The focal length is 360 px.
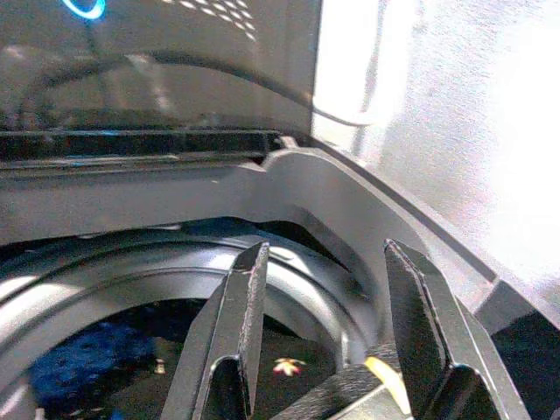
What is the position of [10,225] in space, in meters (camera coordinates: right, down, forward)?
(-0.247, 0.014, 0.321)

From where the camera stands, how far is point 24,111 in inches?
12.03

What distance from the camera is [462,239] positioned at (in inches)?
11.04

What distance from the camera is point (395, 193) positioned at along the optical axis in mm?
330

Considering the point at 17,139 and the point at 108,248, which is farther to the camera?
the point at 108,248

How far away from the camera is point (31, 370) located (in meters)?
0.421

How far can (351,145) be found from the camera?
72.9cm

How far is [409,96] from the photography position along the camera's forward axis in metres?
0.703

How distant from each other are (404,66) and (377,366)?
67.2 centimetres

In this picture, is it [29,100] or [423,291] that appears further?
[29,100]

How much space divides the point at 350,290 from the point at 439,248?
0.511 feet

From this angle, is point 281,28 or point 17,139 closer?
point 17,139

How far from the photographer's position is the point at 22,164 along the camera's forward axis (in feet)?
1.007

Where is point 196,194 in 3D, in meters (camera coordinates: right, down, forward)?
(-0.094, -0.016, 0.389)

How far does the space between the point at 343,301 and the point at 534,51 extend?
1.528 feet

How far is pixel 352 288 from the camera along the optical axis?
41.0 cm

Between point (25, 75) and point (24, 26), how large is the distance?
37 millimetres
